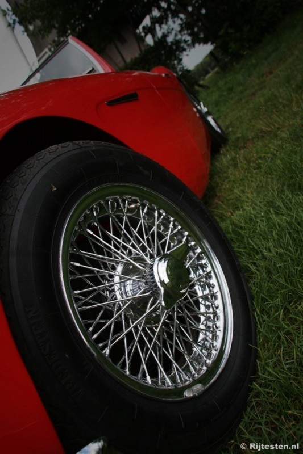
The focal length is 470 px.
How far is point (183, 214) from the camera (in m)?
1.32
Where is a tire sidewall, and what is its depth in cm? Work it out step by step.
Location: (59, 326)
Opposite edges: (48, 162), (184, 450)
Size in pixels = √((184 − 48)² + (450 − 162)²) = 318 px
Real size ≈ 65.9 cm
Distance = focal length × real size / size in pixels = 470 × 65.9 / 318 = 97.4 cm
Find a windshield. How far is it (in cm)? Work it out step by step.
Location: (63, 64)
Opposite edges: (22, 84), (90, 58)
Size in pixels = √((90 − 22)² + (84 − 58)²) = 73 px
Real size ≈ 32.6 cm
Distance = focal length × real size / size in pixels = 470 × 32.6 / 73 = 209.9 cm
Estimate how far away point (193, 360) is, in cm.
117.5
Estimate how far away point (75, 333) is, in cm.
93.0
